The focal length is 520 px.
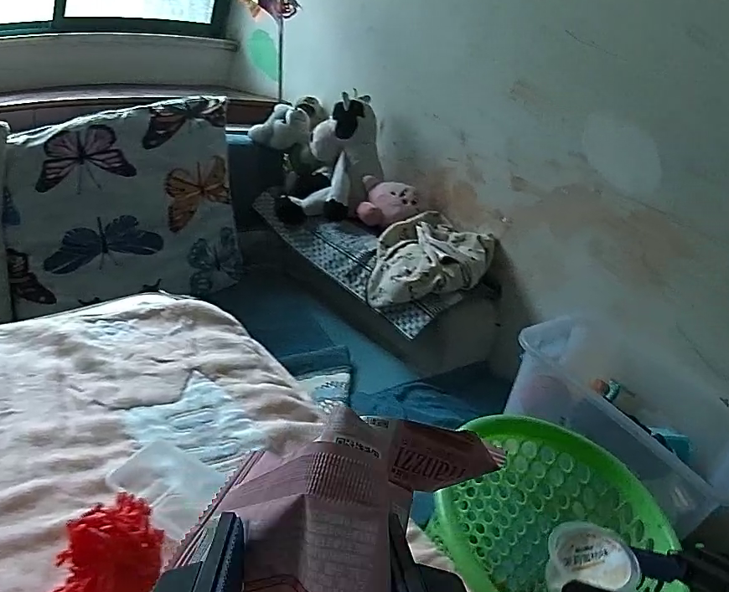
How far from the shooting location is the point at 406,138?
133.4 centimetres

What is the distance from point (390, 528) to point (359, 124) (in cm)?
127.9

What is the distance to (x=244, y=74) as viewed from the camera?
1835mm

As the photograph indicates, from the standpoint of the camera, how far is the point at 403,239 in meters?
1.17

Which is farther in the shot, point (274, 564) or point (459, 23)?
point (459, 23)

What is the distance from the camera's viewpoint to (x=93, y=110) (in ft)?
4.25

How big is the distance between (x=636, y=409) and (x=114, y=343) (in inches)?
37.13

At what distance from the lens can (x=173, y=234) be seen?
1.11 meters

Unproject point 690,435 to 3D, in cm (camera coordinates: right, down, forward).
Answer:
(64.4, 23.3, 83.5)

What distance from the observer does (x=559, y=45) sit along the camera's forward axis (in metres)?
0.97

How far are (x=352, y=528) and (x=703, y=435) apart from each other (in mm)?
1000

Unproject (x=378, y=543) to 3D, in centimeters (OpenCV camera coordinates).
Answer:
(0.4, 4.8, 9.3)

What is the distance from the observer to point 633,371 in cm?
93.7

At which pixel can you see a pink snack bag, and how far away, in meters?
(331, 542), 0.092 meters

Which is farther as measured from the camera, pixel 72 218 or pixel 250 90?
pixel 250 90

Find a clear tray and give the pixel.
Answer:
[159,471]

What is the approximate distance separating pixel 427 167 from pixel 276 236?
0.44 meters

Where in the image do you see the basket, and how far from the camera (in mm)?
(524, 491), 501 mm

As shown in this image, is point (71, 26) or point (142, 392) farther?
point (71, 26)

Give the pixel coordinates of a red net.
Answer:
[96,575]

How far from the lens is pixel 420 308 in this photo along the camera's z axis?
1.06 metres
